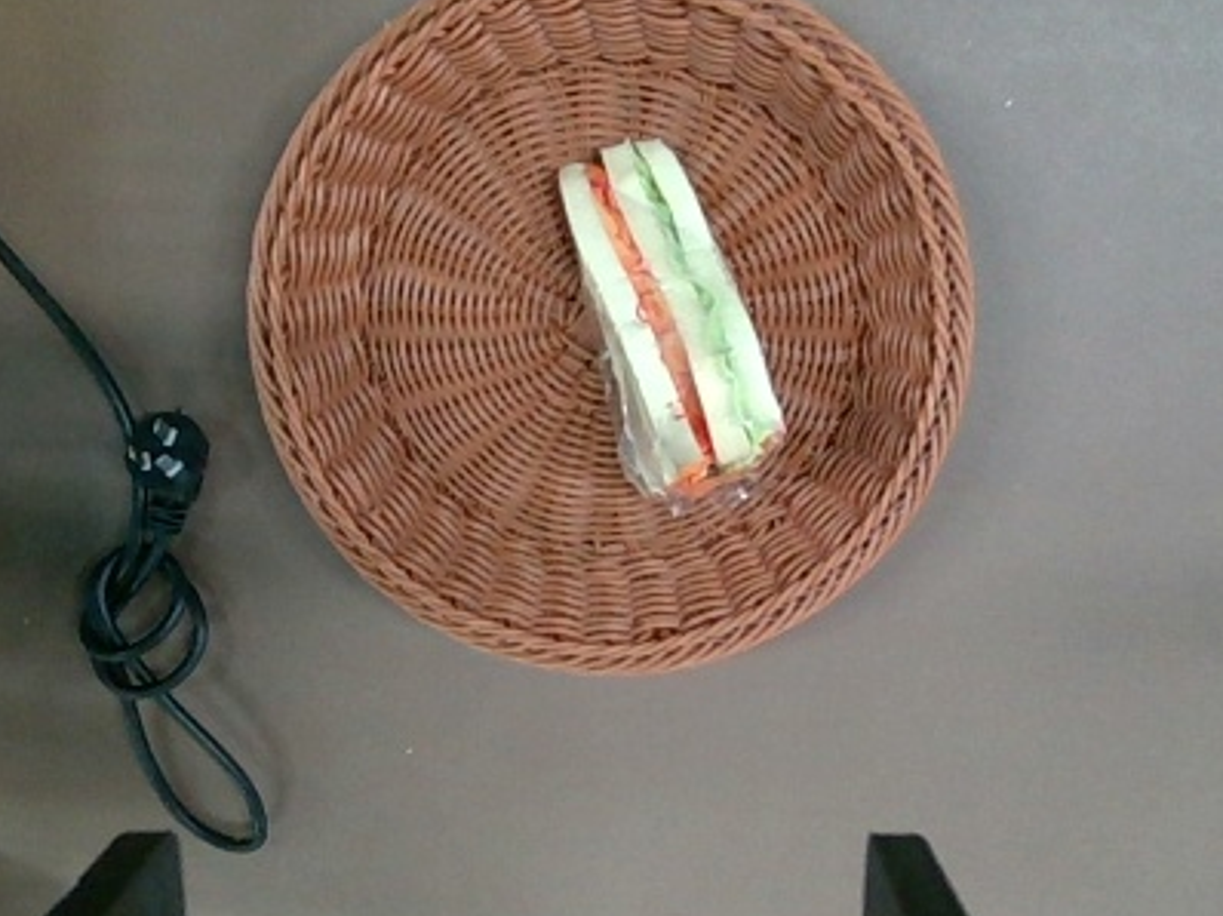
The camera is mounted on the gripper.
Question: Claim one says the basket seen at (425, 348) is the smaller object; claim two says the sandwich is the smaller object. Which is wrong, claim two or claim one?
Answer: Claim one.

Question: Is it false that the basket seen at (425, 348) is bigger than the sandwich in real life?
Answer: No.

